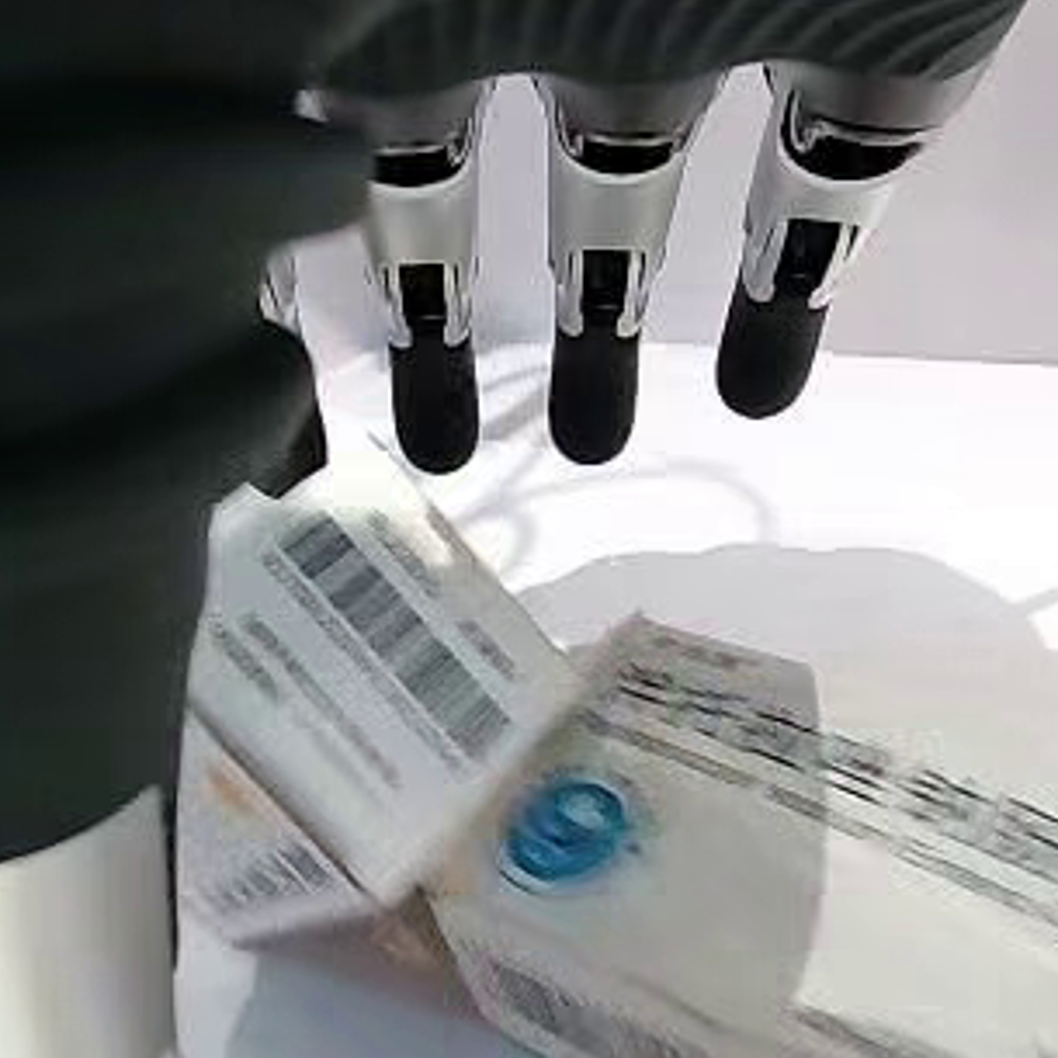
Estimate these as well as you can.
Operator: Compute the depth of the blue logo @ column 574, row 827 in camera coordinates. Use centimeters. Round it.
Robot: 12 centimeters.
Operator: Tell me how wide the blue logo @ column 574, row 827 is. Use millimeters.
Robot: 15 millimeters.
